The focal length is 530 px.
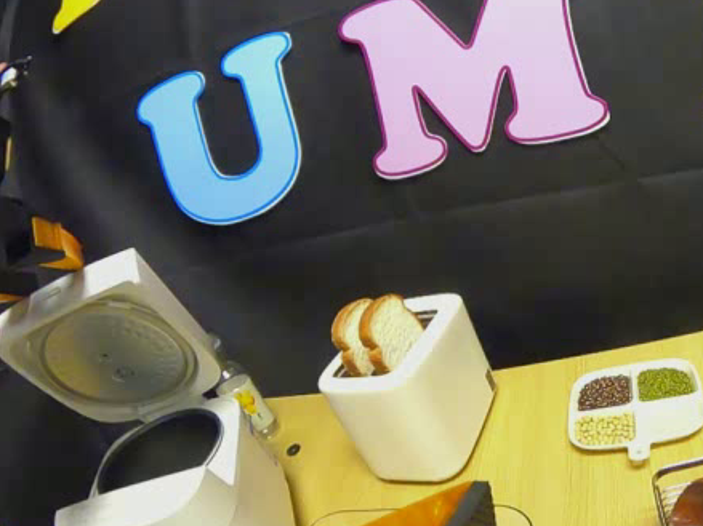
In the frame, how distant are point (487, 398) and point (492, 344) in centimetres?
20.3

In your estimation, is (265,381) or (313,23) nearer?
(313,23)

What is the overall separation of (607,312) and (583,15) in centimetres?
52.8

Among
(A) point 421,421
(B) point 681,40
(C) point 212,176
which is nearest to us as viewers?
(A) point 421,421

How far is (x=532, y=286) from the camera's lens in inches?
29.83

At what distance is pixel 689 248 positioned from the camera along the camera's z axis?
0.652 meters

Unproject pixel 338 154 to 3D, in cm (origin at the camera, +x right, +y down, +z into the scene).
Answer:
(-2.9, -18.5, 79.4)

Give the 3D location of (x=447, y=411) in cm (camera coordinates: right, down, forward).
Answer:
(9.4, 18.0, 53.1)

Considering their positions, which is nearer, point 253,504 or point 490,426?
point 253,504

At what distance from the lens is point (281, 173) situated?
81.9 cm

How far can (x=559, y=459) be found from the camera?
476mm

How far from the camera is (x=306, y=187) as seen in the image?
2.714 ft

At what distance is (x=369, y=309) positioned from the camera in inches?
21.93

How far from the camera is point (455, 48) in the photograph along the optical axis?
0.687 meters

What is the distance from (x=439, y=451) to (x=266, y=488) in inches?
7.86

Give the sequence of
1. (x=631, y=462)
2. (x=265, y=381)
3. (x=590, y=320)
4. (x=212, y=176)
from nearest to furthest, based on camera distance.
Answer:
(x=631, y=462)
(x=590, y=320)
(x=212, y=176)
(x=265, y=381)

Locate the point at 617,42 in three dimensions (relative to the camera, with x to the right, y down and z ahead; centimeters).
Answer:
(34.3, -36.8, 60.2)

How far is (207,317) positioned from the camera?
0.960 metres

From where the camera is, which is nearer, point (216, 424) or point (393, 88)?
point (216, 424)

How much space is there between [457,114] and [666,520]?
64.1cm

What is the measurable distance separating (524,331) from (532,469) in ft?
1.124

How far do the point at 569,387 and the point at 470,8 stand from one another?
0.620m

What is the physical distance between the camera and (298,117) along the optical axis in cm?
79.5
